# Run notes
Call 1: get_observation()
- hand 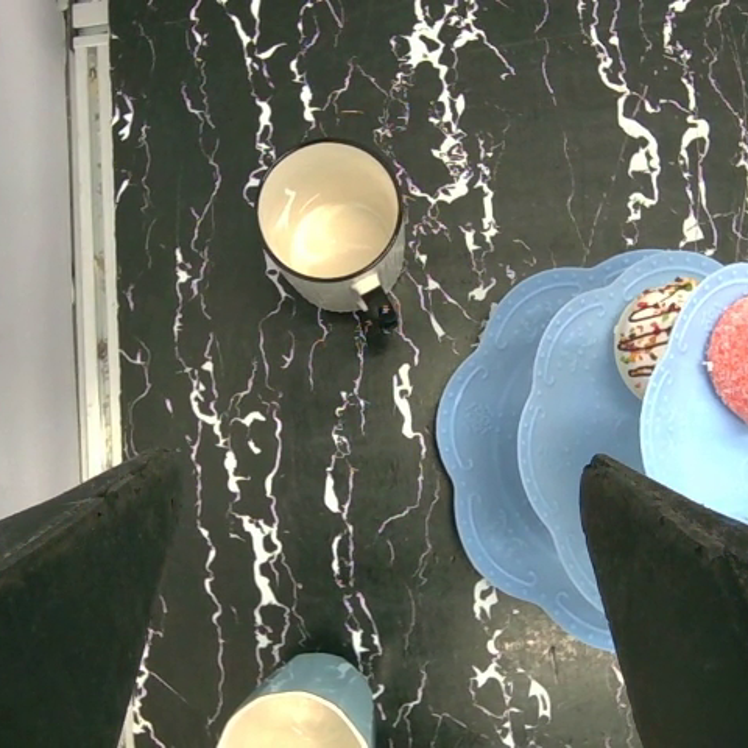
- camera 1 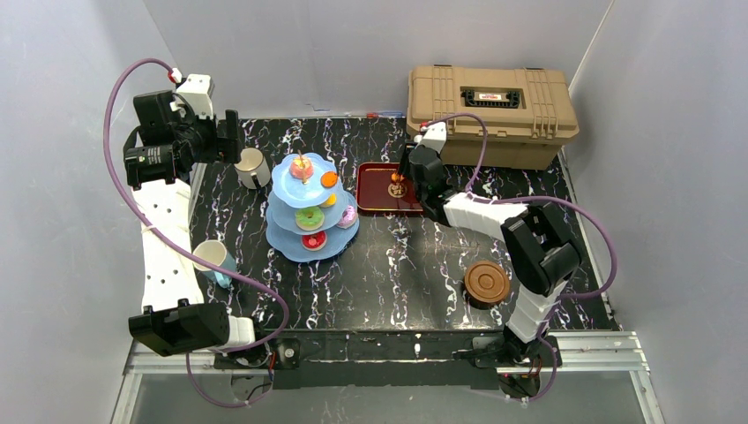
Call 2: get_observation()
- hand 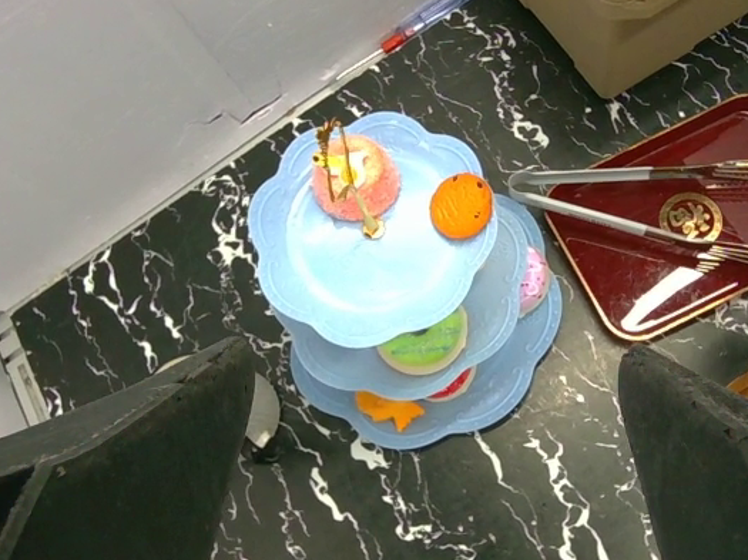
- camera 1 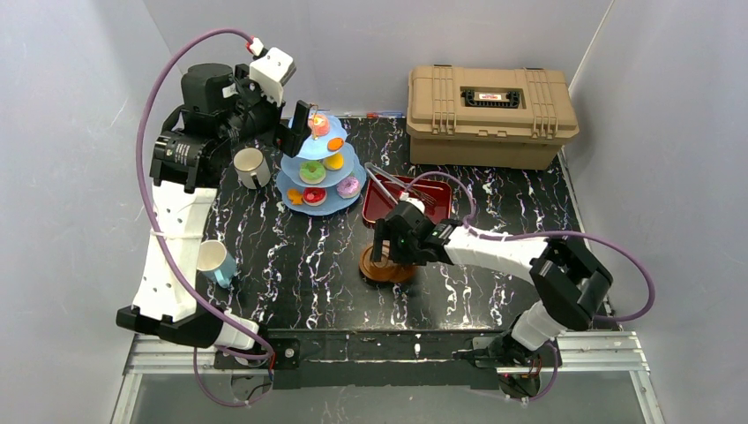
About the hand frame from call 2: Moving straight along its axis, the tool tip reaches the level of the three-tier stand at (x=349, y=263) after 6.8 in.
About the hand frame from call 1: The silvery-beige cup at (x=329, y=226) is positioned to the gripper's left.
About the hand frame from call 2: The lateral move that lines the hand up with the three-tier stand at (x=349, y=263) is 2.2 in left.
